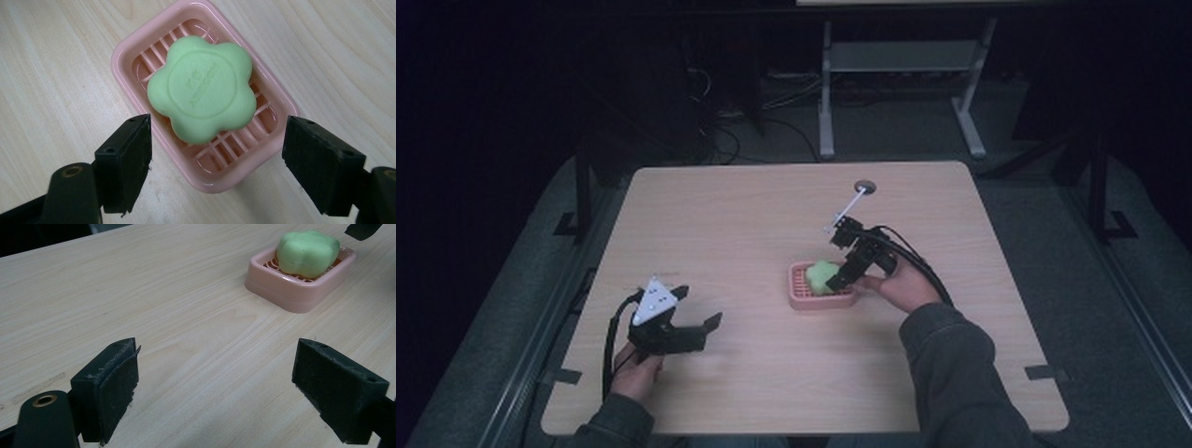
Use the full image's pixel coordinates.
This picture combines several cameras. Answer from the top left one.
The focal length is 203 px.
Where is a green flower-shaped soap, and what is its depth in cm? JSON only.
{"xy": [203, 89], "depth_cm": 11.1}
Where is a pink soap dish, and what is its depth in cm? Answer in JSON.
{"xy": [141, 51], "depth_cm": 14.7}
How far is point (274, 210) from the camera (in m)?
0.150
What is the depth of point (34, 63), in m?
0.180
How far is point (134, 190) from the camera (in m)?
0.077
